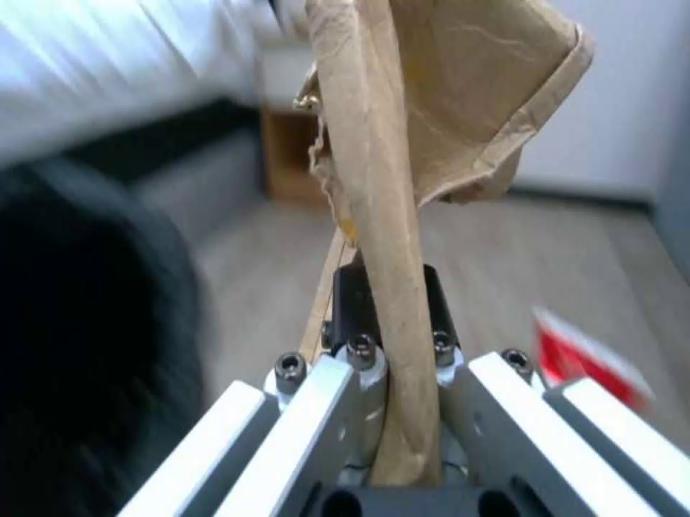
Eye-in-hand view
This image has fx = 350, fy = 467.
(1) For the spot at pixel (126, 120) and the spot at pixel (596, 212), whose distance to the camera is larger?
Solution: spot at pixel (596, 212)
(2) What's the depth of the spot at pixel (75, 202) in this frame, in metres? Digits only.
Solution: 0.259
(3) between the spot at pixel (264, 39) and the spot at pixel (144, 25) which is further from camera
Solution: spot at pixel (264, 39)
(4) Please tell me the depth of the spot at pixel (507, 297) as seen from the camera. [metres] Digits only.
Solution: 0.830
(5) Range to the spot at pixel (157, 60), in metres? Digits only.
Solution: 0.819
